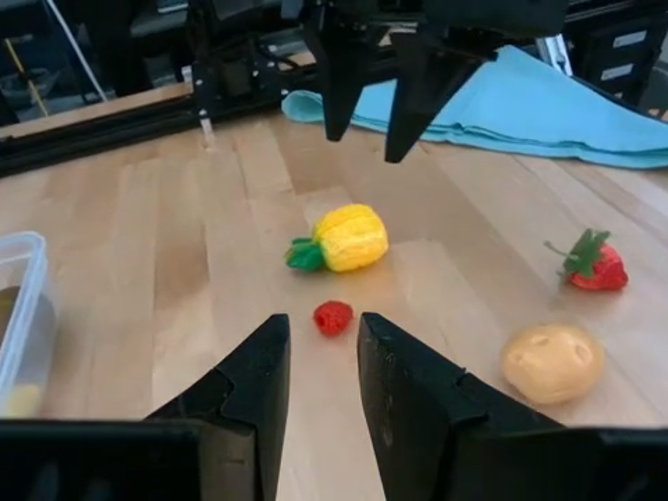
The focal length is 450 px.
Question: To centre the strawberry near [594, 272], which direction would be counterproductive to pan, left or right?
Answer: left

Question: If this photo were printed on thin paper and viewed from the front, which side would the strawberry near [594, 272] be on, right or left?
Answer: right

